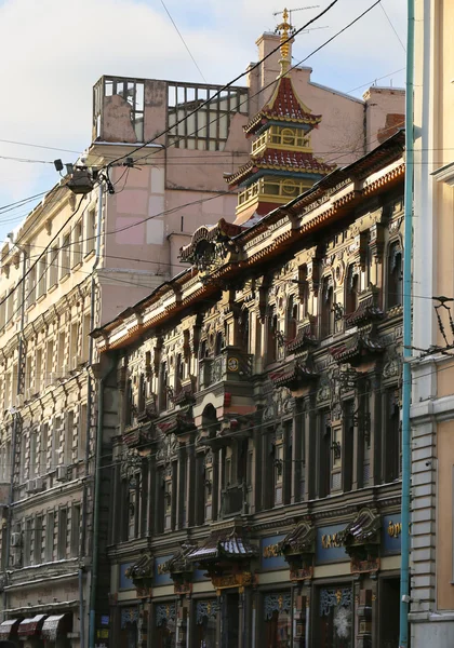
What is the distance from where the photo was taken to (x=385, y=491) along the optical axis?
105ft

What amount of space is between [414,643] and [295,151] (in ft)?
63.8

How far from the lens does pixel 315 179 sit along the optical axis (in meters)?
44.6

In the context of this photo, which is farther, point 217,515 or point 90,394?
point 90,394

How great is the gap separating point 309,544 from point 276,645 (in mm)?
3426

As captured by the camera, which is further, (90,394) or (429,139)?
(90,394)

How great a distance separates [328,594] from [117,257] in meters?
21.0

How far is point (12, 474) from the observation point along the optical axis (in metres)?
64.2

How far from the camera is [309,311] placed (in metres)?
37.0

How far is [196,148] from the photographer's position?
54969 millimetres

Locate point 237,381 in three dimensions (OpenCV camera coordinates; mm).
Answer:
(254, 1428, 39844)

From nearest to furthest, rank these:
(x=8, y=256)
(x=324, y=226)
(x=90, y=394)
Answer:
(x=324, y=226) → (x=90, y=394) → (x=8, y=256)

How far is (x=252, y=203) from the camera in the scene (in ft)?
147

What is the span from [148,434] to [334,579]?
13.9m

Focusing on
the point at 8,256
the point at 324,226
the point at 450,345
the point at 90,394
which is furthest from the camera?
the point at 8,256

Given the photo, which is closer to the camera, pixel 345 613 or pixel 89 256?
pixel 345 613

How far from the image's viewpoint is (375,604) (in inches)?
1266

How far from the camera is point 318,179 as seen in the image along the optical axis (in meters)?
44.3

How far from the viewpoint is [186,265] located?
5331cm

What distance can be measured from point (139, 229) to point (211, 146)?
4.15m

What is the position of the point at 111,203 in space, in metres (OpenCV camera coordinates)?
(-3.81, -3.99, 53.41)

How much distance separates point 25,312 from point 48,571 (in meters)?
13.8

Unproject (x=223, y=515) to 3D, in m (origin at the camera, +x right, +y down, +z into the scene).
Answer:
(-0.09, 4.79, 40.31)
